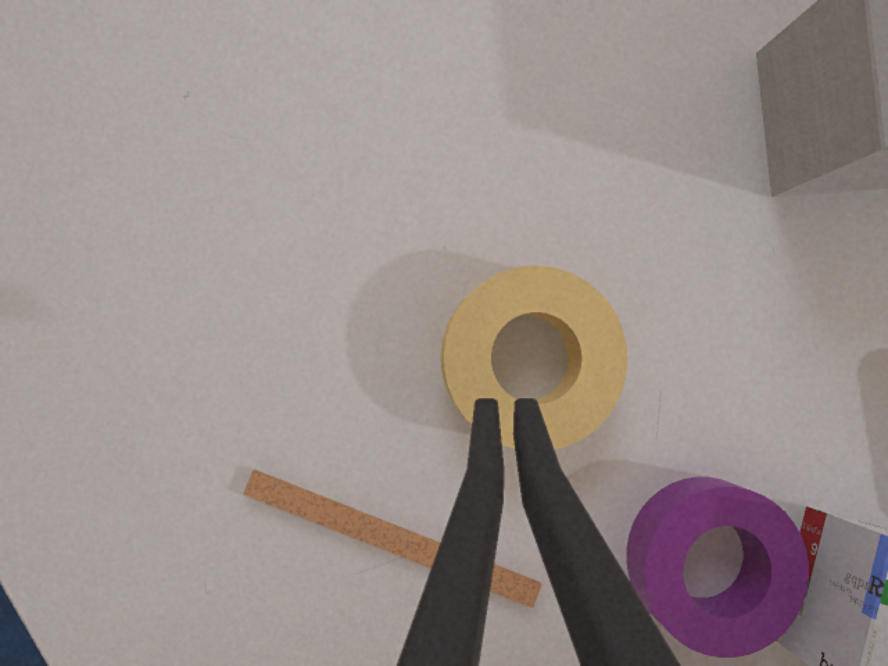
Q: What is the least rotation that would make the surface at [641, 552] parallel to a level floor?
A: approximately 88 deg
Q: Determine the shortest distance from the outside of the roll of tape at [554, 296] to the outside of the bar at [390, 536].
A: approximately 4.3 centimetres
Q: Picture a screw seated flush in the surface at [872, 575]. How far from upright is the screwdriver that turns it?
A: approximately 90 deg
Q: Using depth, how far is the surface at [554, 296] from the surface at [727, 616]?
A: approximately 12.8 centimetres
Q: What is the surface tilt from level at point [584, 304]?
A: approximately 0 deg
